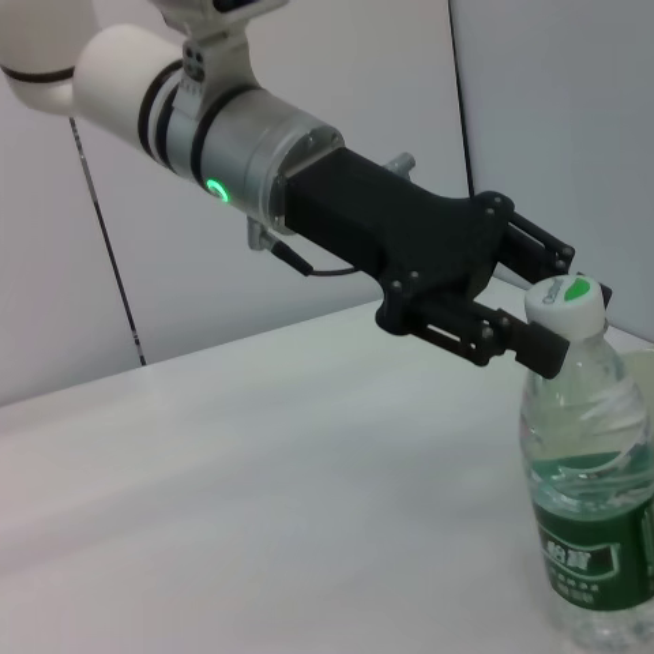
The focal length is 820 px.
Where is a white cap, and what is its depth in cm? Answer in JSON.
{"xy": [564, 305], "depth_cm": 35.9}
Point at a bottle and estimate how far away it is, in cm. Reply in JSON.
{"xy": [589, 450], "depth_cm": 37.3}
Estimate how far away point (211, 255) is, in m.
0.90
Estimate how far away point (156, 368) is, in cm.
85.8
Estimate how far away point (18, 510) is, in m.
0.62
